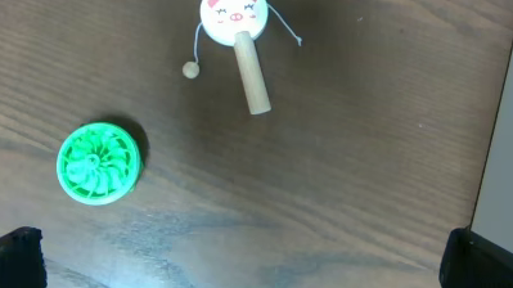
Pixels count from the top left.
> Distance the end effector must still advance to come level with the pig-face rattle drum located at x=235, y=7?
approx. 0.234 m
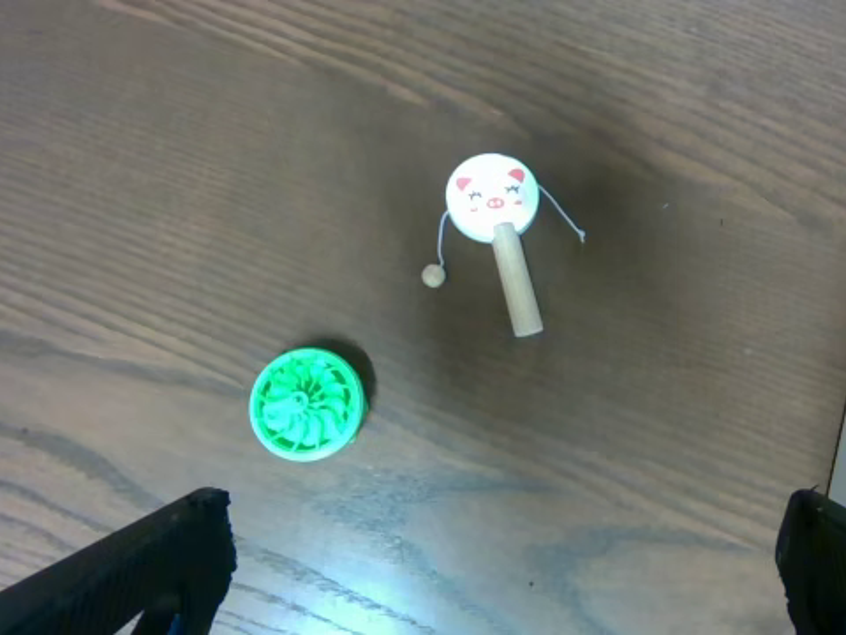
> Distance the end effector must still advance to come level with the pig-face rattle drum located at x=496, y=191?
approx. 0.233 m
